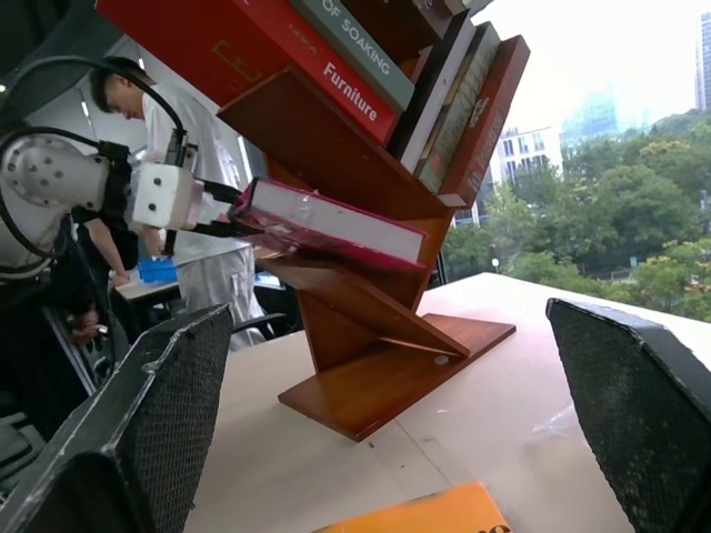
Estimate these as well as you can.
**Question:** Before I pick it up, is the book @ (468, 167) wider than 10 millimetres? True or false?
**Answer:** True

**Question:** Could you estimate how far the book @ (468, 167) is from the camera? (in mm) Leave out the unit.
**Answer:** 432

